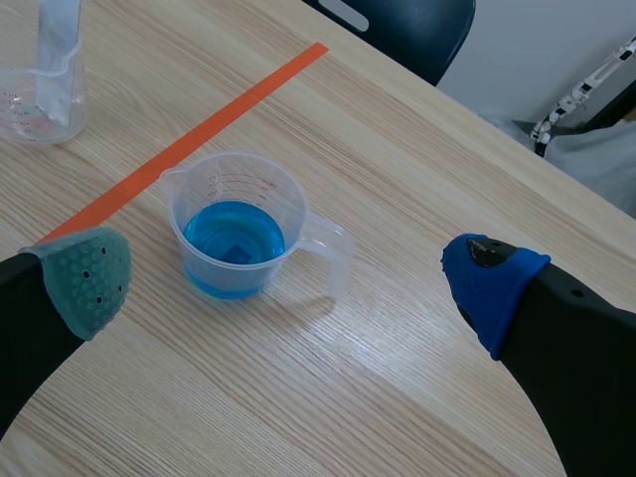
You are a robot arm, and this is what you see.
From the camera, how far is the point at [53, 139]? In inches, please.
I'd say 13.3 in.

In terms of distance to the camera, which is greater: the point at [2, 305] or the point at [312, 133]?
The point at [312, 133] is the farther one.

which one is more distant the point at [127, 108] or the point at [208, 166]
The point at [127, 108], by depth.

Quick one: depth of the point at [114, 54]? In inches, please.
The depth is 16.3 in.

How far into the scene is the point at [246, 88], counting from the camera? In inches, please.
Depth: 17.5 in.

